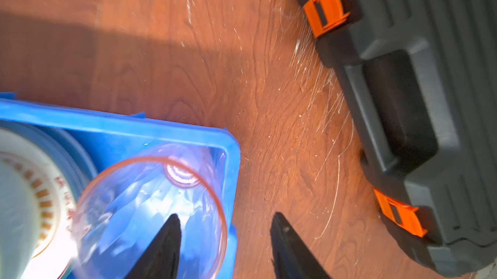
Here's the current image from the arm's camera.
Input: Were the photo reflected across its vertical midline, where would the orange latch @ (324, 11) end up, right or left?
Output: Left.
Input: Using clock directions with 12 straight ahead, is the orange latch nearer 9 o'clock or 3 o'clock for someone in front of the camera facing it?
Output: 9 o'clock.
